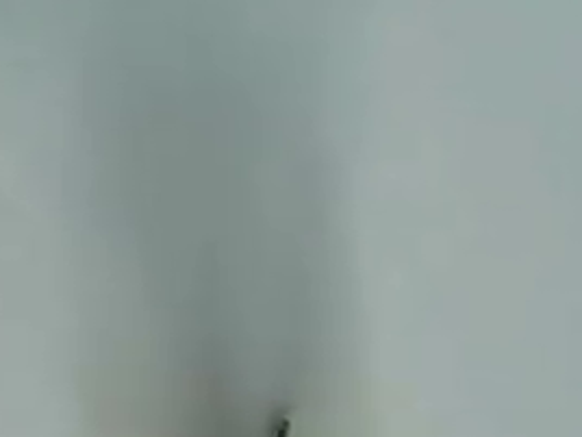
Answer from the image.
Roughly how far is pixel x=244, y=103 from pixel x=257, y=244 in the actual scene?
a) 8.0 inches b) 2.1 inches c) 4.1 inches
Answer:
b
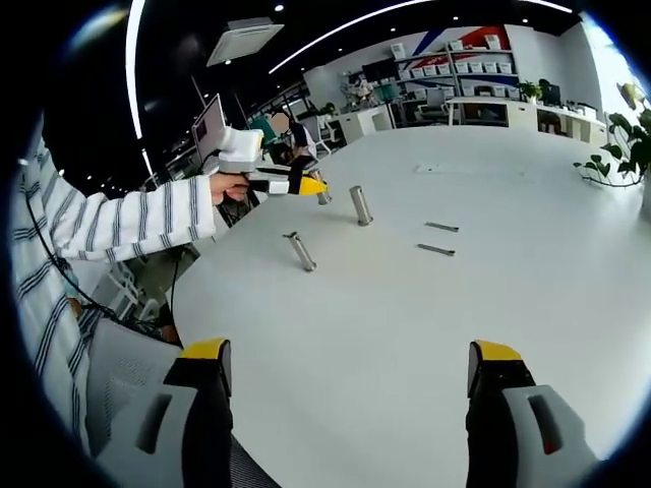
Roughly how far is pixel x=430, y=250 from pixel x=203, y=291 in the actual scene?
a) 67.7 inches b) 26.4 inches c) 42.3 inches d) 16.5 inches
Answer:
d
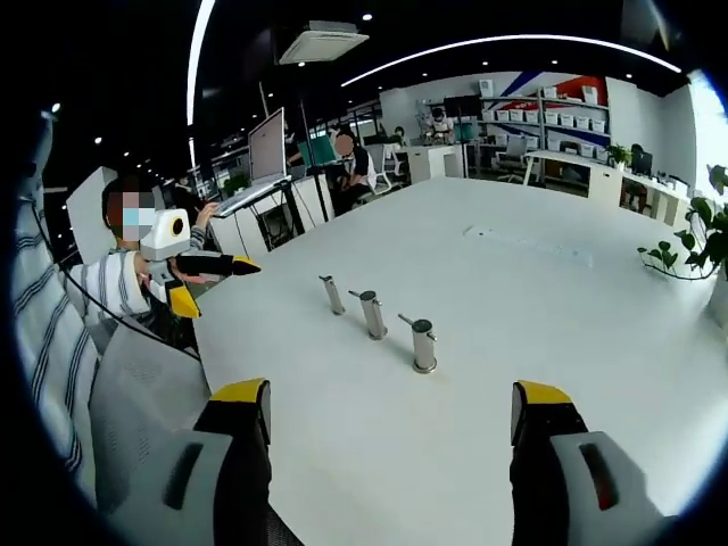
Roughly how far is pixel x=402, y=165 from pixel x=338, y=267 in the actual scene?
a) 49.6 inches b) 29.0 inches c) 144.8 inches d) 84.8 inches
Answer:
c
